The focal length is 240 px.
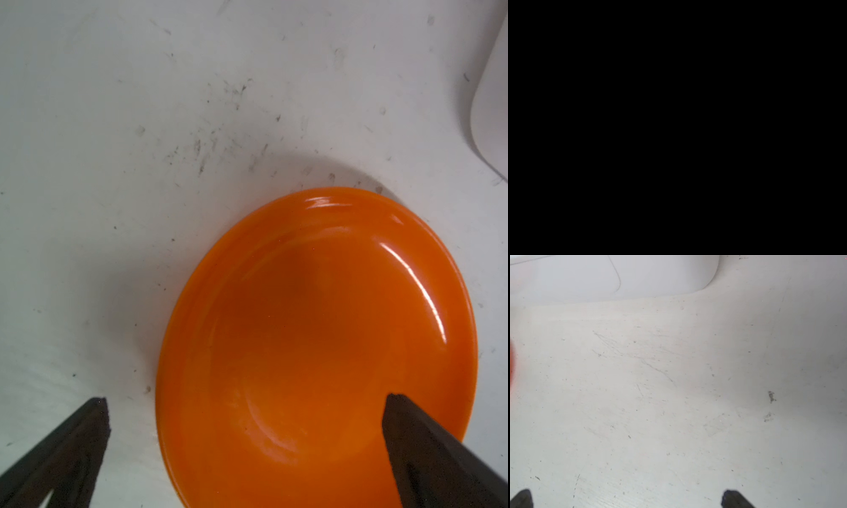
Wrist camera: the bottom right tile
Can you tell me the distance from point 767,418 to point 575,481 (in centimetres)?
22.9

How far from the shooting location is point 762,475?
0.238 meters

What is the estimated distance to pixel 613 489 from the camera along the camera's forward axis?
10.71 inches

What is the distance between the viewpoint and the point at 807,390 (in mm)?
240

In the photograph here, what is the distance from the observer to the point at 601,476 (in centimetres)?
27.9

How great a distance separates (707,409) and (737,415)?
1.10 inches

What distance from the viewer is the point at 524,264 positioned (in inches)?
8.09

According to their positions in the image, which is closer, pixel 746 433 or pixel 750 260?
pixel 746 433

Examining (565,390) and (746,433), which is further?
(565,390)

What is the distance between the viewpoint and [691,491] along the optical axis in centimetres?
25.1

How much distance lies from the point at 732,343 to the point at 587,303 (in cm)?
20.6

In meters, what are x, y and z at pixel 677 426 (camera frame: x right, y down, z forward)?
(-0.004, 0.044, 0.265)

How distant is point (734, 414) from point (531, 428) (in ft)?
0.913

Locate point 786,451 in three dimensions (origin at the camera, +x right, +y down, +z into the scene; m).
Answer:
(0.088, 0.055, 0.237)

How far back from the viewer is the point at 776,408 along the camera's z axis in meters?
0.244

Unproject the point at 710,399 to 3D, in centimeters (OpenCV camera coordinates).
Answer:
(2.9, 1.7, 26.0)

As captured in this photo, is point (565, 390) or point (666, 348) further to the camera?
point (565, 390)

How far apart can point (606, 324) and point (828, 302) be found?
0.780 ft

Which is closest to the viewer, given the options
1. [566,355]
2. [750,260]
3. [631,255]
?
[631,255]

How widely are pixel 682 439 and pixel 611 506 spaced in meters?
0.111

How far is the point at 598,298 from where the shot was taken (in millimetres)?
303

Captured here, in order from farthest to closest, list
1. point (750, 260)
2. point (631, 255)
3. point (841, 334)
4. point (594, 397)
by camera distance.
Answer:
point (594, 397), point (750, 260), point (841, 334), point (631, 255)

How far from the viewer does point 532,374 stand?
1.108 feet
